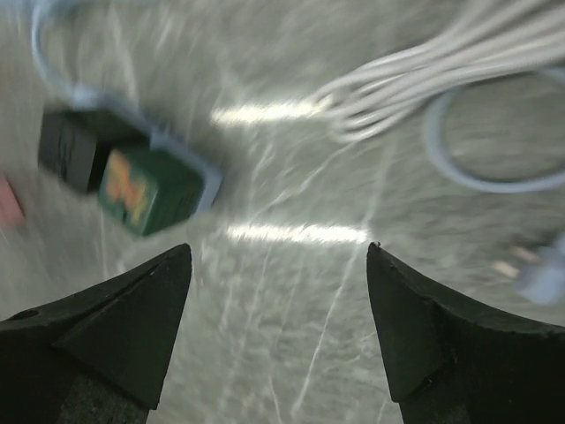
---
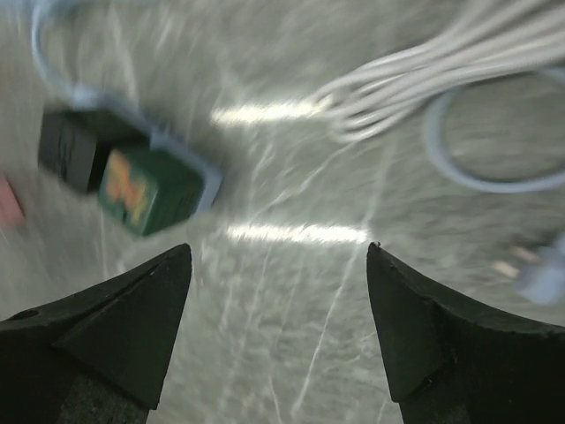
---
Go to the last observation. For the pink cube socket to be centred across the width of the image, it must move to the right.
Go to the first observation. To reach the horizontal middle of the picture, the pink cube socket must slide right.
